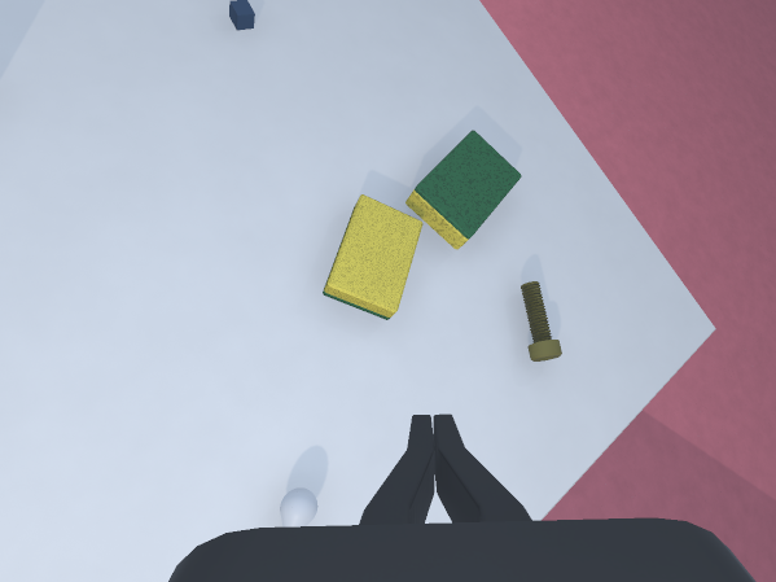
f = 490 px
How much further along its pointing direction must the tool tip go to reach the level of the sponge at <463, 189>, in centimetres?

around 35.8 cm

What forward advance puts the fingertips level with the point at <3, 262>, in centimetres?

around 20.9 cm

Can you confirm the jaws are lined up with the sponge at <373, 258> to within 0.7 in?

nope

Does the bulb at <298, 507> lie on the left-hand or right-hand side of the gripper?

left

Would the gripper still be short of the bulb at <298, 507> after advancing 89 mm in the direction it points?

yep

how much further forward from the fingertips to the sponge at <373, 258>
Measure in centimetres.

around 28.5 cm

